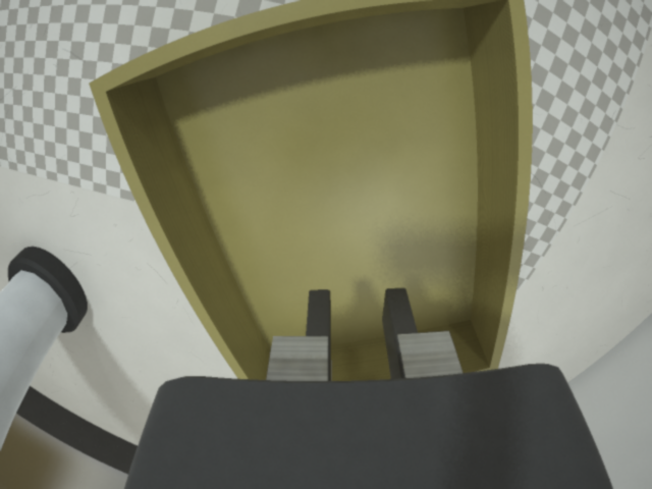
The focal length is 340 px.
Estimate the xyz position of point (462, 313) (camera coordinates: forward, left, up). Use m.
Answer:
(0.249, -0.107, -0.054)

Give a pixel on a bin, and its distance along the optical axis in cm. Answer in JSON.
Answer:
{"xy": [336, 171], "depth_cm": 18.7}

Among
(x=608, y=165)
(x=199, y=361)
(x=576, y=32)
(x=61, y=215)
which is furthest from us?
(x=199, y=361)

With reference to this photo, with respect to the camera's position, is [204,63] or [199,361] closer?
[204,63]

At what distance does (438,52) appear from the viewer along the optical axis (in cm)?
14.8

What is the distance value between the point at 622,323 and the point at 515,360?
153mm

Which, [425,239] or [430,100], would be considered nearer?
[430,100]

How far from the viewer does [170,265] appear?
0.16 metres

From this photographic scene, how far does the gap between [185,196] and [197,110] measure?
4.8 centimetres

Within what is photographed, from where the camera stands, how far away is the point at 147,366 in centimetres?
30.1

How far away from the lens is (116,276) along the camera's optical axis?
0.771 ft

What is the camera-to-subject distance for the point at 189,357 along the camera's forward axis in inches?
11.30

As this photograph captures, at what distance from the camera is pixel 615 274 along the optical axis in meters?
0.24

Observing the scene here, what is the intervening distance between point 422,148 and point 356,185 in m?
0.04

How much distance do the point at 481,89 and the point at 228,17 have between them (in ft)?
0.44

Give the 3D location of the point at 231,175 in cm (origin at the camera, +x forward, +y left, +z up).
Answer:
(18.7, 5.4, 4.0)

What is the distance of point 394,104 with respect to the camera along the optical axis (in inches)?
6.50

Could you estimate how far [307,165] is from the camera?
0.606 feet
